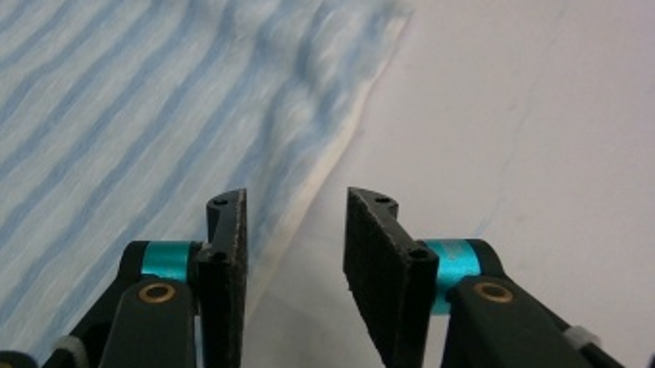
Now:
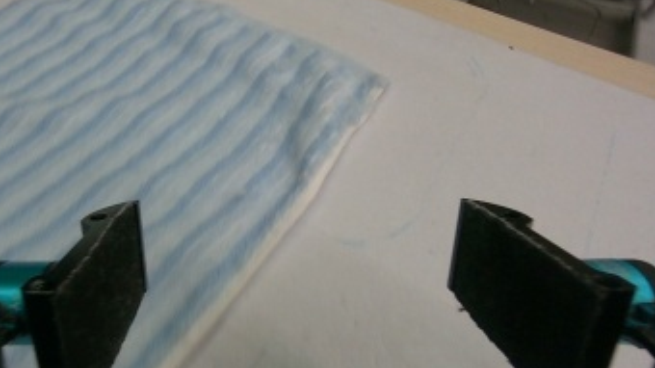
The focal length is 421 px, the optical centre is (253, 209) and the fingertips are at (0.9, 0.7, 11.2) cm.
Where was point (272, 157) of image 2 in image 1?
[255, 138]
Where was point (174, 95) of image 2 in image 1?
[111, 57]
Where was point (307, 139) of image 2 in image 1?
[305, 107]
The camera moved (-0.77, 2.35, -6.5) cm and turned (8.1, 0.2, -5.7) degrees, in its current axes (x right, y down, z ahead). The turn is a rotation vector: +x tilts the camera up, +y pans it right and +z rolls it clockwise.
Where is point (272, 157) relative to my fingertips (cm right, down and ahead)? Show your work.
In image 1: (255, 138)
Lens distortion: small
With the camera's turn undone = (255, 138) rotated by (-8.1, -0.2, 5.7) degrees = (258, 199)
Parallax in y = 199 - 157 = 42 px
Pixels from centre = 199 - 209 = -10 px
Depth = (focal length · move down - pixels from centre · move ahead) / parallax = (421 · 2.35 - (-10) · (-6.5)) / 42 = (989.35 - 65) / 42 = 924.35 / 42 = 22.0 cm
Right of the camera = (x - centre x) · depth / focal length = (272 - 253) · 22.0 / 421 = 1.0 cm
Down from the camera = (y - centre y) · depth / focal length = (157 - 209) · 22.0 / 421 = -2.7 cm
From the fingertips = (right, down, depth) - fingertips = (1.0, -2.7, 22.0) - (0.9, 0.7, 11.2) = (0.1, -3.4, 10.8) cm
Is that point where the fingertips would close? no
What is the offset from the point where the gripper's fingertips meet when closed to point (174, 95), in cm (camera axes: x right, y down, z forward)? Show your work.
In image 1: (111, 57)
Lens distortion: small
With the camera's turn undone = (111, 57) rotated by (-8.1, -0.2, 5.7) degrees = (128, 109)
Parallax in x = 128 - 174 = -46 px
Pixels from centre = 128 - 253 = -125 px
Depth = (focal length · move right - pixels from centre · move ahead) / parallax = (421 · (-0.77) - (-125) · (-6.5)) / (-46) = (-324.17 - 812.5) / (-46) = -1136.67 / (-46) = 24.7 cm
Right of the camera = (x - centre x) · depth / focal length = (174 - 253) · 24.7 / 421 = -4.6 cm
Down from the camera = (y - centre y) · depth / focal length = (95 - 209) · 24.7 / 421 = -6.7 cm
From the fingertips = (right, down, depth) - fingertips = (-4.6, -6.7, 24.7) - (0.9, 0.7, 11.2) = (-5.5, -7.4, 13.5) cm
Is that point where the fingertips would close? no
